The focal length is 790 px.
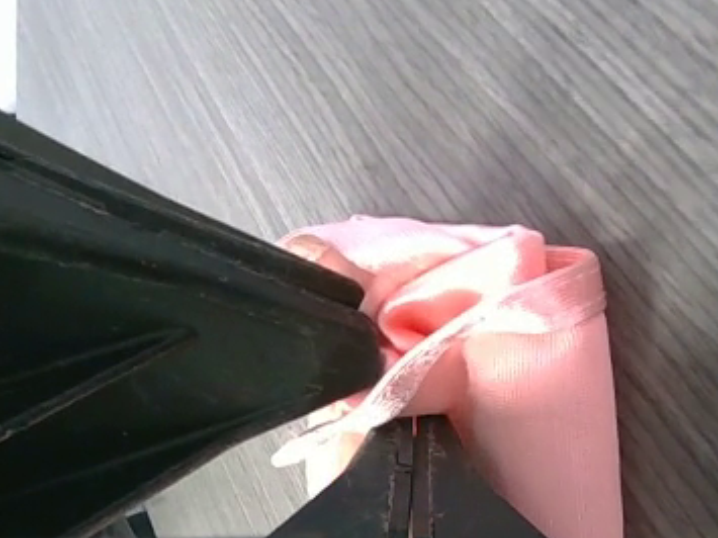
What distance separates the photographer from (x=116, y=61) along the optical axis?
0.335 m

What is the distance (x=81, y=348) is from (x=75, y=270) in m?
0.013

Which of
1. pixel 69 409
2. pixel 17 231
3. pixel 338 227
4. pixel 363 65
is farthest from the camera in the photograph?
pixel 363 65

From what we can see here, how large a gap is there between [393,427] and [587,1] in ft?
0.240

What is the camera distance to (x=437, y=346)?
122mm

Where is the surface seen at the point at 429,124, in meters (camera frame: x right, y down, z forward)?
(0.014, -0.028, 0.159)

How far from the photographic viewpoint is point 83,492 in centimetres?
12.6

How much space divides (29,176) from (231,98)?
135mm

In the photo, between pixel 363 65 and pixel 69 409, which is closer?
pixel 69 409

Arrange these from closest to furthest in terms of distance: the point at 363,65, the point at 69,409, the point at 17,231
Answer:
the point at 17,231
the point at 69,409
the point at 363,65

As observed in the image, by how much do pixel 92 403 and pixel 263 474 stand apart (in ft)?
0.472

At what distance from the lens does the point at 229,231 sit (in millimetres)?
131

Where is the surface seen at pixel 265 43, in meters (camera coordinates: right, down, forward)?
(-0.024, -0.059, 0.217)

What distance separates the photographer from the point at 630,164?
4.60 inches

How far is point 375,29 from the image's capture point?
172 millimetres

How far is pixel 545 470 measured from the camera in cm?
11.8

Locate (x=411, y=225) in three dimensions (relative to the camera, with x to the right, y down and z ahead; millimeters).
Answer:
(10, -8, 148)

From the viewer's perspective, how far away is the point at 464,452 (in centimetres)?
11.6

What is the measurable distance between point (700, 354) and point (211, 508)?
0.242 meters

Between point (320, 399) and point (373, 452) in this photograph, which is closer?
point (373, 452)

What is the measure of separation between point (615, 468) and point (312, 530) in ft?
0.190

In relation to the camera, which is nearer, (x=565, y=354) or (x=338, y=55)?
(x=565, y=354)

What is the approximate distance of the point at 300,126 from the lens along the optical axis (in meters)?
0.206
